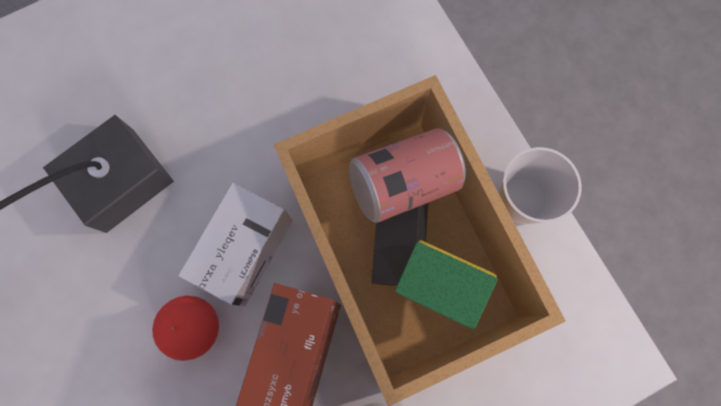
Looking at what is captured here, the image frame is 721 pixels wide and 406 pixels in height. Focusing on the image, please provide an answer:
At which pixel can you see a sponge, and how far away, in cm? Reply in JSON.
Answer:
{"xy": [447, 284], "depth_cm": 55.4}

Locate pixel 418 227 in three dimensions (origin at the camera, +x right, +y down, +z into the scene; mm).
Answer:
(67, 28, 608)

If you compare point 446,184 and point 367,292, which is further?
point 367,292

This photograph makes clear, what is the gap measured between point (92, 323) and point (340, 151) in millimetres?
378

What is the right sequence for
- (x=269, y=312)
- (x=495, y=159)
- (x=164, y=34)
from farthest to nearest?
(x=164, y=34) → (x=495, y=159) → (x=269, y=312)

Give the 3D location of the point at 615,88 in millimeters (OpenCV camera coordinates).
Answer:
(788, -353, 1625)

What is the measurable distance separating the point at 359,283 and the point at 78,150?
1.262 ft

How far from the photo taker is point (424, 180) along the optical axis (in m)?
0.549

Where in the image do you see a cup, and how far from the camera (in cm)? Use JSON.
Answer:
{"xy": [540, 186], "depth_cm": 68.4}

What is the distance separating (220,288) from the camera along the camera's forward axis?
596mm

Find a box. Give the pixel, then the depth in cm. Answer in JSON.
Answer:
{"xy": [236, 246], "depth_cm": 60.7}

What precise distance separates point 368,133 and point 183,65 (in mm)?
294

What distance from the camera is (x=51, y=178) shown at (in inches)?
20.97

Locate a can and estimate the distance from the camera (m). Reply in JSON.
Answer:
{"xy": [406, 174], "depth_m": 0.543}

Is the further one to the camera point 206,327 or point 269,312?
point 206,327

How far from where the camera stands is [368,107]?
1.940 feet

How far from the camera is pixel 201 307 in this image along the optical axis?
61.0 centimetres

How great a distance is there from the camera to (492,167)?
69.8cm

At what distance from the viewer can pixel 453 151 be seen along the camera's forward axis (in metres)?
0.557

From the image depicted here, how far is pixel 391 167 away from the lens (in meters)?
0.541

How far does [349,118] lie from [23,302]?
1.563ft
